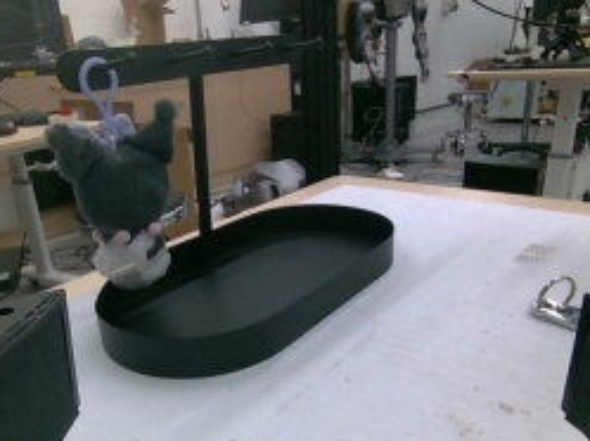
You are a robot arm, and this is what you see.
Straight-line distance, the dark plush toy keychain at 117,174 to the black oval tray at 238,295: 14.5 cm.
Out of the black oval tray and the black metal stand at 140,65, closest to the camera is the black metal stand.
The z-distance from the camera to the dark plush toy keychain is 33.3 cm.
